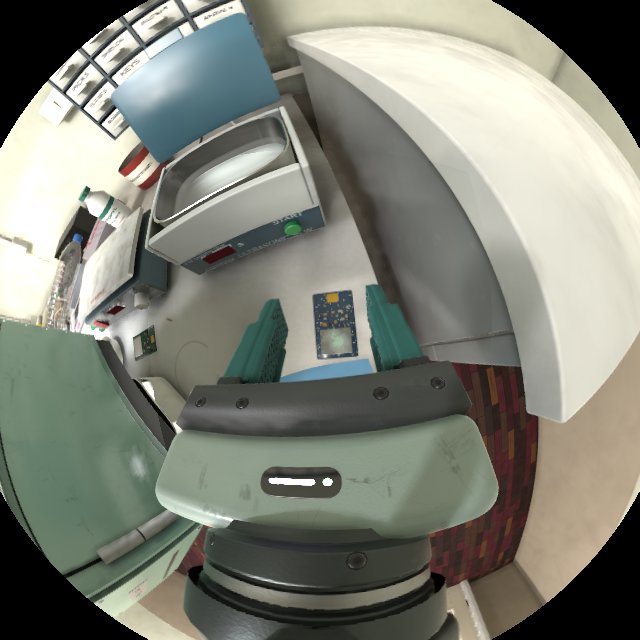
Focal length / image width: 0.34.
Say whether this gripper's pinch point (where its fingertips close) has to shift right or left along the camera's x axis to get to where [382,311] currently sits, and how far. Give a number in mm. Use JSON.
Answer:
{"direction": "right", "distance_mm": 29}

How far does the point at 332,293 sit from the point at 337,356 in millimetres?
59

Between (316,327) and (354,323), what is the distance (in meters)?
0.035

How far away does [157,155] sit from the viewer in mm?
152

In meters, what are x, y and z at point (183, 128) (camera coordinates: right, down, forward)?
(-0.148, -0.207, 0.137)

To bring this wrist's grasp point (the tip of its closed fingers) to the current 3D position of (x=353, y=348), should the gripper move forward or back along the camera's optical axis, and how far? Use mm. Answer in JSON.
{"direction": "forward", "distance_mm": 40}

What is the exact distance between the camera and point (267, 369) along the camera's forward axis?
0.363ft

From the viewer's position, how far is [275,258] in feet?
0.730

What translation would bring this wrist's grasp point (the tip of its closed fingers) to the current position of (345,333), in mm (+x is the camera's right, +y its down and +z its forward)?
(20, 20, 42)

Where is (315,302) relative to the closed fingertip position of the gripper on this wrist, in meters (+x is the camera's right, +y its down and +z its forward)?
(-0.008, -0.009, 0.053)

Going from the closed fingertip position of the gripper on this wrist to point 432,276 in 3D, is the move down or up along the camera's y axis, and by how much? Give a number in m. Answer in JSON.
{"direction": "up", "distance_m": 0.027}

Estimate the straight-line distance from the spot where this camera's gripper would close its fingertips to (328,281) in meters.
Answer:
0.062

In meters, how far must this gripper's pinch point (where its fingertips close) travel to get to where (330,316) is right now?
0.049

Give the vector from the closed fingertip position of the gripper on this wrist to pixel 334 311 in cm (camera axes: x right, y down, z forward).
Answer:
(1.0, 0.0, 4.8)

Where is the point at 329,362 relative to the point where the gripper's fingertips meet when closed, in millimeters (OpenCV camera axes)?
(5, 47, 43)

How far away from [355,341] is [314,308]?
0.161ft

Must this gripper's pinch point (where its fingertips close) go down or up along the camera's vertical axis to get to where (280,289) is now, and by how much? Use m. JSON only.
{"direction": "up", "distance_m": 0.023}

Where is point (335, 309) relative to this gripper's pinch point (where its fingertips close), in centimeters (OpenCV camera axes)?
(1.1, -0.2, 4.8)

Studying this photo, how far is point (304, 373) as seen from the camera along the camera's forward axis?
19.8 cm

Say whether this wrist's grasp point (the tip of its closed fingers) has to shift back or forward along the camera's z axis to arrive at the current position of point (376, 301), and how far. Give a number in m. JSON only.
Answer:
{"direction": "back", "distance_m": 0.032}
